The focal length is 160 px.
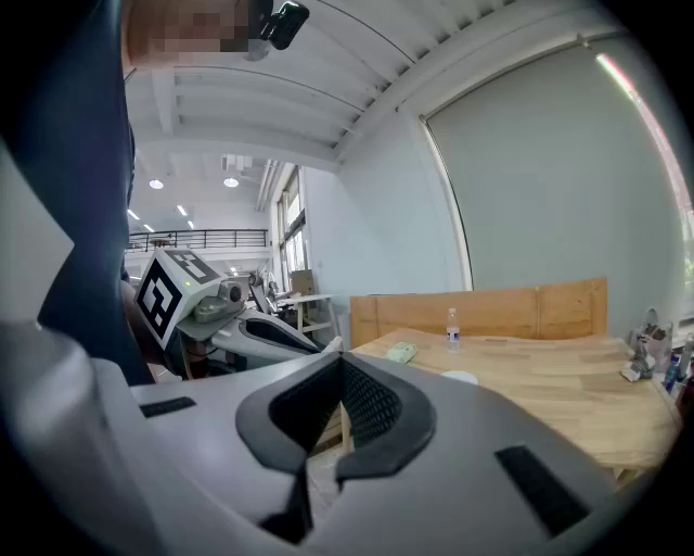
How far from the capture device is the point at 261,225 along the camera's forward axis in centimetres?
604.2

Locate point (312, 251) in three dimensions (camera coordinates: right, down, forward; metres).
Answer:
(-0.600, -0.410, 2.843)

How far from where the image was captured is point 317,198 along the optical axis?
2638mm

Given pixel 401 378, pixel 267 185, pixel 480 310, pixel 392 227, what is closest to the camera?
pixel 401 378

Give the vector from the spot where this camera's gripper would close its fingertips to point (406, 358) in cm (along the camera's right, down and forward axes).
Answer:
(29.4, 35.6, 61.6)

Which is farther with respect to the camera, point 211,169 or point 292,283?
point 211,169

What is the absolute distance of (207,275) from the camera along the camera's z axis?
5.89 inches

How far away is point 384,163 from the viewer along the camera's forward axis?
1.435 metres

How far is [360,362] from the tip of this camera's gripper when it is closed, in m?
0.020

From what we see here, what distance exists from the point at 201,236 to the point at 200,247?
0.402 meters

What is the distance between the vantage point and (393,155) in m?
1.341

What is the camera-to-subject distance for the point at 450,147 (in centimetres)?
103.1

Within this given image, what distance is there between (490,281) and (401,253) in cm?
73.6

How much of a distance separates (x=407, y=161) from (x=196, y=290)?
1645mm

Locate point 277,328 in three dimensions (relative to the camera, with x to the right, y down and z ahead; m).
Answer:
(-0.081, 0.062, 0.177)

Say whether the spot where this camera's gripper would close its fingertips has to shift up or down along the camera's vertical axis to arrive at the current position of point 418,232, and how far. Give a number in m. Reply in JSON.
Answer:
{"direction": "up", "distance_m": 0.389}

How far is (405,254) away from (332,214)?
134.3 cm

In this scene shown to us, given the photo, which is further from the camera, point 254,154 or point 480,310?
point 254,154

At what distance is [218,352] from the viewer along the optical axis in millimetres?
122

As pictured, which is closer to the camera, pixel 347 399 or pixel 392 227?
pixel 347 399

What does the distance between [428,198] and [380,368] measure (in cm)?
137.2

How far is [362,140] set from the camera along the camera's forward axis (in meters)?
1.631

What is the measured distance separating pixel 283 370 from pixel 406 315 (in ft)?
4.400

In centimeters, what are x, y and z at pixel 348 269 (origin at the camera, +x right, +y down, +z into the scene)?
(2.1, -5.9, 203.3)

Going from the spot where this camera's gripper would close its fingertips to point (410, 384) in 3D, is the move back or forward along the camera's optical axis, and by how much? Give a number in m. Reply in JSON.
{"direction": "back", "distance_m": 0.039}

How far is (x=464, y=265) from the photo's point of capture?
1021 millimetres

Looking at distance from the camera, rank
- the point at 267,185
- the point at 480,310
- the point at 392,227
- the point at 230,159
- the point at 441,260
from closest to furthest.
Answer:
the point at 480,310, the point at 441,260, the point at 392,227, the point at 230,159, the point at 267,185
